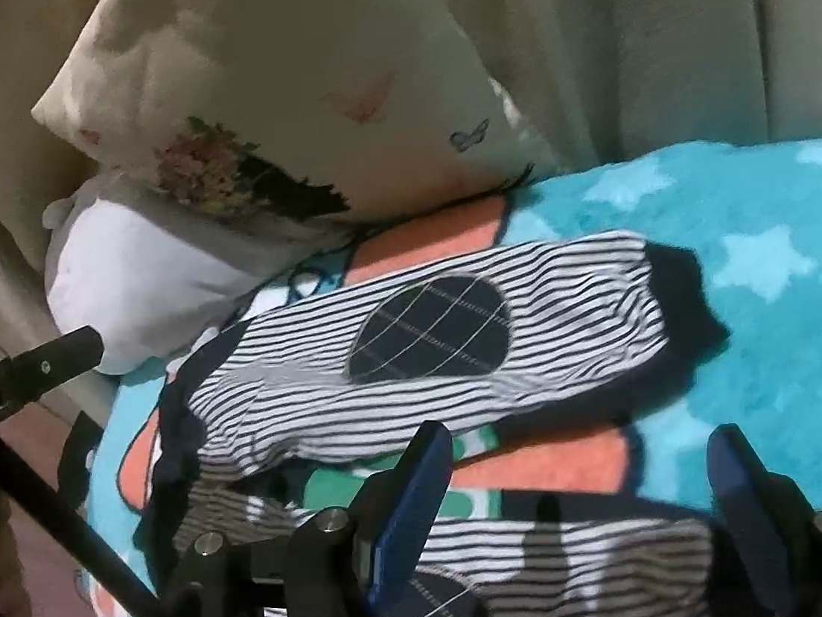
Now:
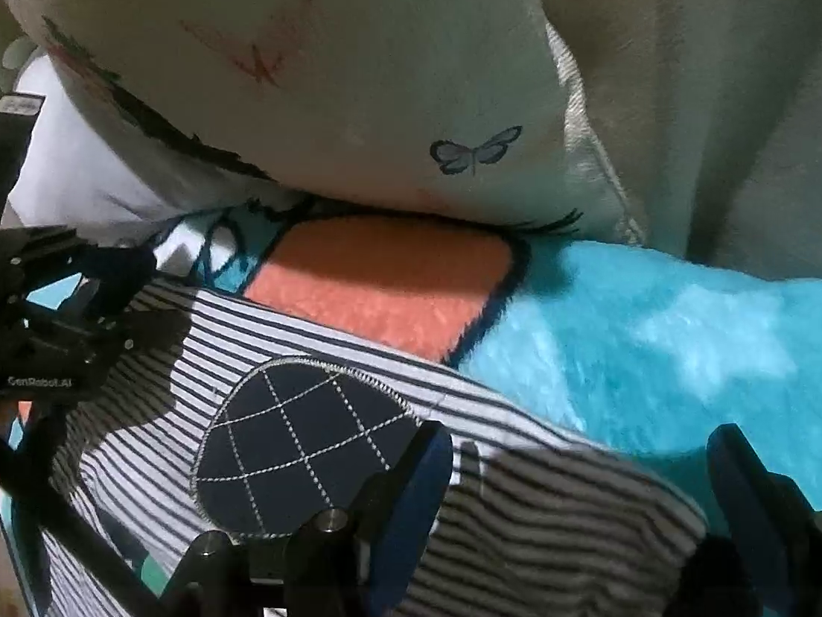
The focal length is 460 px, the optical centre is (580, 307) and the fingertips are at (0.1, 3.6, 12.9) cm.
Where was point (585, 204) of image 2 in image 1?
[534, 157]
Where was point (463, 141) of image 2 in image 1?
[465, 131]
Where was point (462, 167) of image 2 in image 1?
[467, 146]
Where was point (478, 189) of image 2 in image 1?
[477, 160]
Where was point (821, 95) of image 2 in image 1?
[629, 47]
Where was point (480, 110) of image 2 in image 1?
[469, 112]
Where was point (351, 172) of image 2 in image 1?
[406, 173]
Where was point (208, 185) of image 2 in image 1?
[282, 248]
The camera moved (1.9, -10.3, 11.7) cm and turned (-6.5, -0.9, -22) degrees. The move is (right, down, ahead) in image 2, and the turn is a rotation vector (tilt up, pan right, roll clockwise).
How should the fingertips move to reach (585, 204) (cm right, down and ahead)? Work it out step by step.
Match in image 1: (534, 157)
Lens distortion: too large to triangulate
Depth by eye ≈ 18.6 cm
Right of the camera = (x - centre x) × depth / focal length = (585 - 580) × 18.6 / 460 = 0.2 cm
Down from the camera = (y - centre y) × depth / focal length = (204 - 307) × 18.6 / 460 = -4.2 cm
From the fingertips = (right, down, depth) - fingertips = (0.2, -4.2, 18.6) - (0.1, 3.6, 12.9) = (0.1, -7.8, 5.7) cm
Is that point where the fingertips would close? no
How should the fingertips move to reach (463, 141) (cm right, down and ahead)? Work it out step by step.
Match in image 1: (465, 131)
Lens distortion: too large to triangulate
Depth by eye ≈ 12.7 cm
Right of the camera ≈ -3.5 cm
Down from the camera ≈ -4.9 cm
From the fingertips = (right, down, depth) - fingertips = (-3.5, -4.9, 12.7) - (0.1, 3.6, 12.9) = (-3.6, -8.5, -0.2) cm
Is that point where the fingertips would close? no
